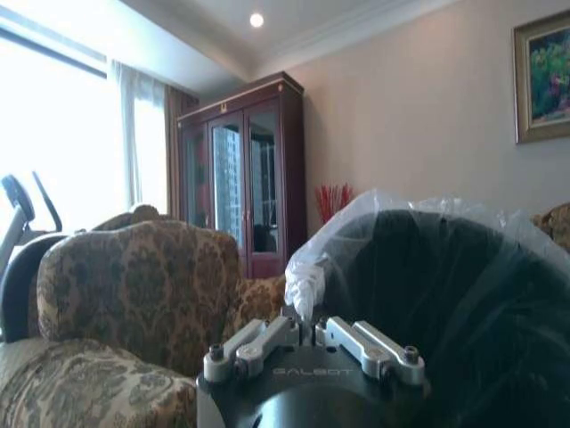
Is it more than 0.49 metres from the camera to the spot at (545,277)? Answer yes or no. No
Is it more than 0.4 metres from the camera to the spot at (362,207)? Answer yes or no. No
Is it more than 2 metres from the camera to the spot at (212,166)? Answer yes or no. Yes
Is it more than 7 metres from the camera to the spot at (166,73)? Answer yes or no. No
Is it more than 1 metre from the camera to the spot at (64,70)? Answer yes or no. Yes
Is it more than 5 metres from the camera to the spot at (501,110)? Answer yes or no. No
